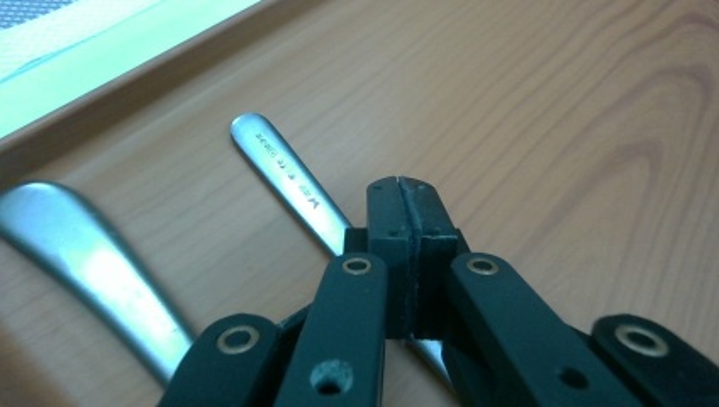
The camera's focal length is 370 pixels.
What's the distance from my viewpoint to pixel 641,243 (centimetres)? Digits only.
14.2
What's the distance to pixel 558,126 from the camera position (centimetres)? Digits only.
15.3
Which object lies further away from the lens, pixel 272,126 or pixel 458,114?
pixel 458,114
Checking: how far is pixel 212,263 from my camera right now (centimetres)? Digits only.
10.2
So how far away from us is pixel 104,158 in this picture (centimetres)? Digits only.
10.4
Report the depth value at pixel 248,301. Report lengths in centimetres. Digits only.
10.1
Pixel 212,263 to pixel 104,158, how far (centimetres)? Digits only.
4.3
